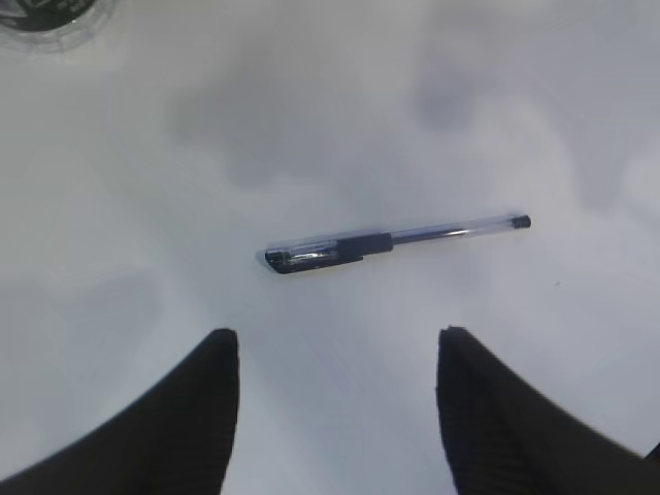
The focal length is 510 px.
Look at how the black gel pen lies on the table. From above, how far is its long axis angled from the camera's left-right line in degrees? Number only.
10

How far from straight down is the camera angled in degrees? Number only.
11

